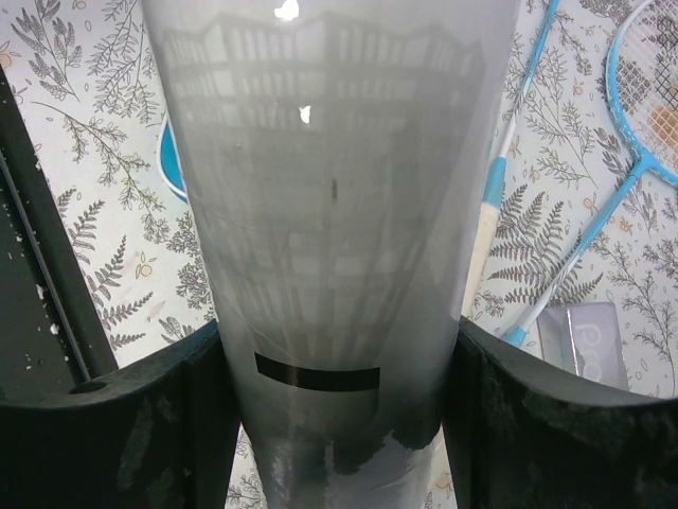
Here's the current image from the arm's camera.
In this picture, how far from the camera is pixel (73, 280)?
10.8 inches
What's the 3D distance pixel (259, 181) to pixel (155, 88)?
11.4 inches
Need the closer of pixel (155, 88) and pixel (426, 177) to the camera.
pixel (426, 177)
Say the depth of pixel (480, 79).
2.6 inches
